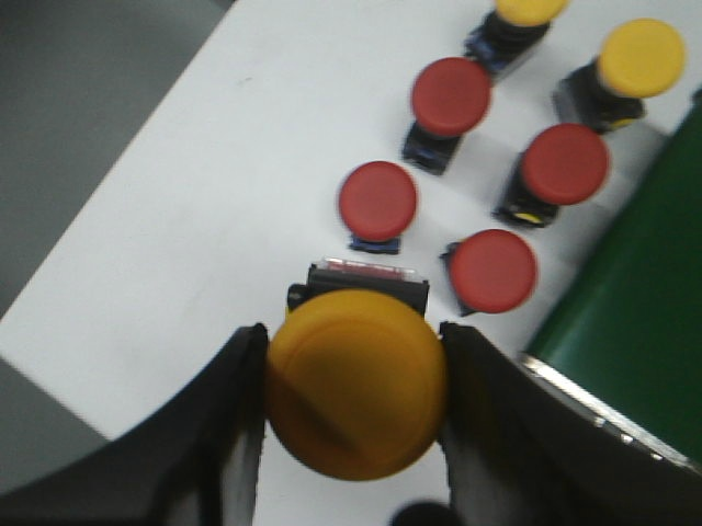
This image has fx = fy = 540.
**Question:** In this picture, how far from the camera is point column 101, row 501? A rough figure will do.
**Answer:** The depth is 58 mm.

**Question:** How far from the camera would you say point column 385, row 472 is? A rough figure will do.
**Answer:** 109 mm or so.

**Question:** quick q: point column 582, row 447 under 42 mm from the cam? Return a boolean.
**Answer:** False

